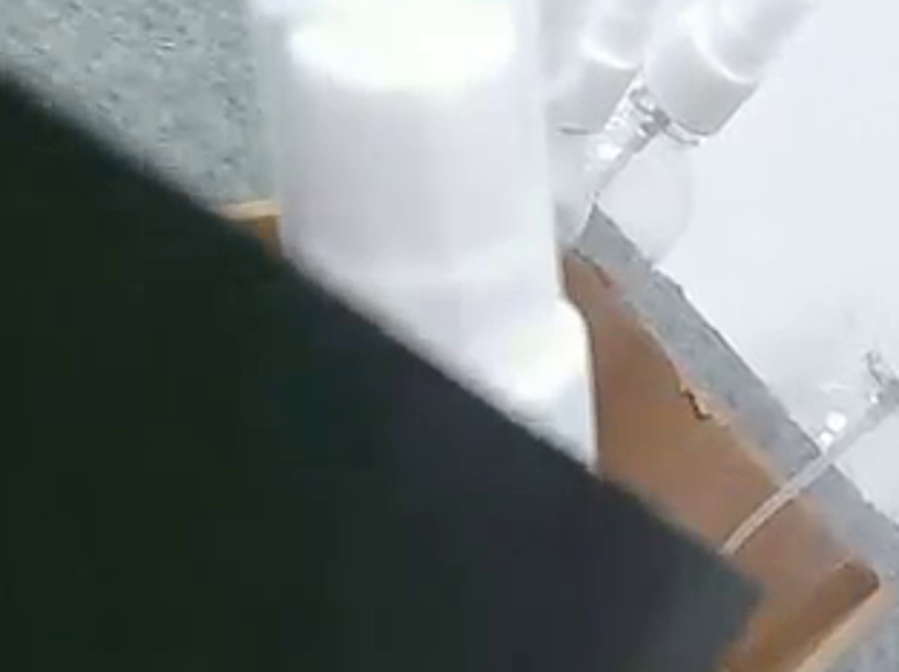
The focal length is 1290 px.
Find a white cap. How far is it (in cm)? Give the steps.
Position in the image: (705, 67)
Endpoints: (705, 5), (769, 63)
Size in the image = √((769 − 705)² + (63 − 5)²) = 86 px
True size ≈ 1.8 cm
Depth = focal length × true size ÷ size in the image = 1290 × 1.8 ÷ 86 = 27.0 cm
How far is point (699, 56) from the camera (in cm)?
28.2
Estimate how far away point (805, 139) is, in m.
0.455
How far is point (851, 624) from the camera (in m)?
0.306
